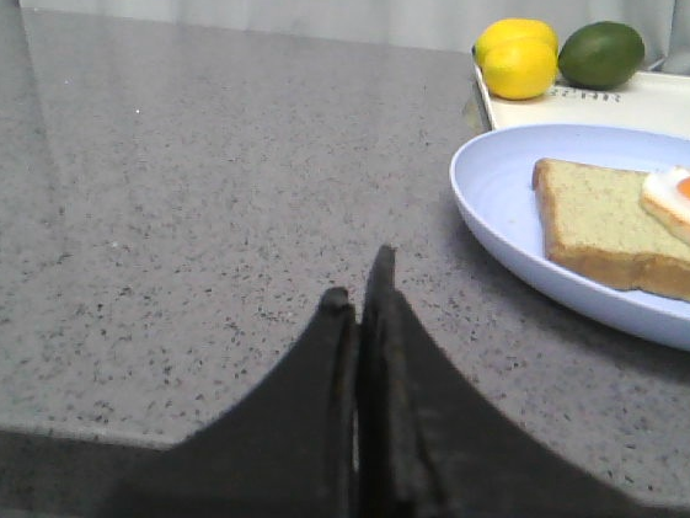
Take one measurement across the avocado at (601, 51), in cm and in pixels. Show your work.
Actual size ~ 6.5 cm
Endpoints: (601, 22), (601, 89)
Size in the image = 89 - 22 = 67 px
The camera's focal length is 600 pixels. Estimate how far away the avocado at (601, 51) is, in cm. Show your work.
Depth = focal length * actual size / size in the image = 600 * 6.5 / 67 = 58.2 cm
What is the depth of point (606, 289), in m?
0.229
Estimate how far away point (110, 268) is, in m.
0.271
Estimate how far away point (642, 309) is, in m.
0.224
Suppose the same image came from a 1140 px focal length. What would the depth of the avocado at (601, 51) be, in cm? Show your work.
Depth = focal length * actual size / size in the image = 1140 * 6.5 / 67 = 110.6 cm
